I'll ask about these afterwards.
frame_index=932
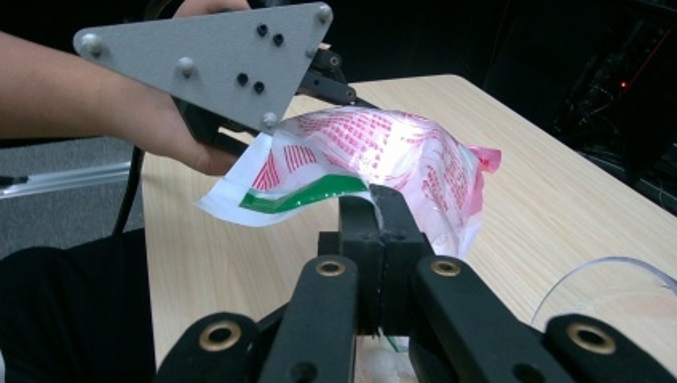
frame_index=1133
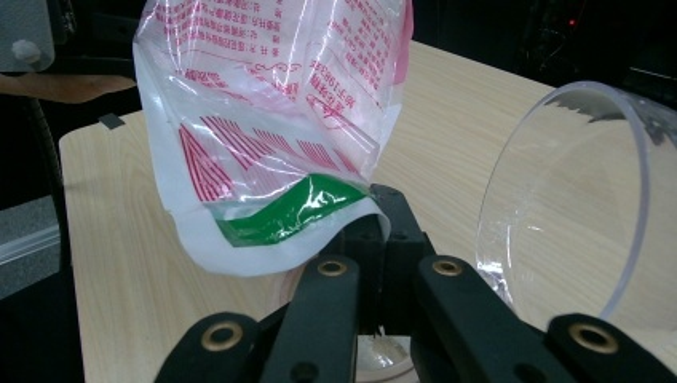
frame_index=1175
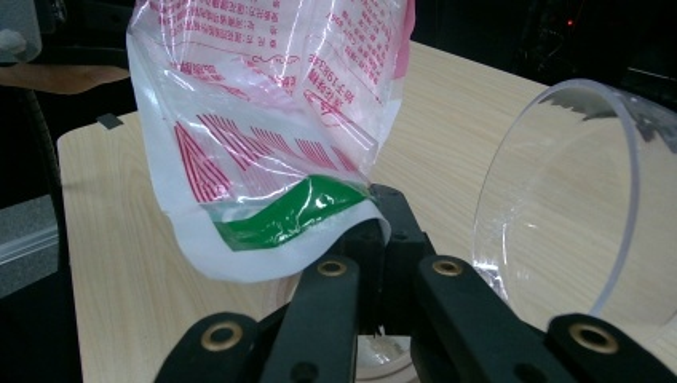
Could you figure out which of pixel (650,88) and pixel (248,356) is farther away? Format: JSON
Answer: {"value": "pixel (650,88)"}
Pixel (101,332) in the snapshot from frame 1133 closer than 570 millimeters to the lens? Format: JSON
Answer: {"value": true}
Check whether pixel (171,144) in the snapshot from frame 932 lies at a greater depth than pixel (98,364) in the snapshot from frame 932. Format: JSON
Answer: {"value": false}
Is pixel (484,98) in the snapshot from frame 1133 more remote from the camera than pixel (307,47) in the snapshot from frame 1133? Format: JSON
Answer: {"value": true}
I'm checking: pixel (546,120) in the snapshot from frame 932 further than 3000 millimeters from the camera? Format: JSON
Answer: {"value": false}
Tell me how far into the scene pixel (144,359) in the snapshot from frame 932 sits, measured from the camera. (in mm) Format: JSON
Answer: {"value_mm": 329}
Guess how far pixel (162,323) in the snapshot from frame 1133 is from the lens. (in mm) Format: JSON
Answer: {"value_mm": 243}
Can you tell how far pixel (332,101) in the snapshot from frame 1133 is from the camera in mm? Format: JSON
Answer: {"value_mm": 125}
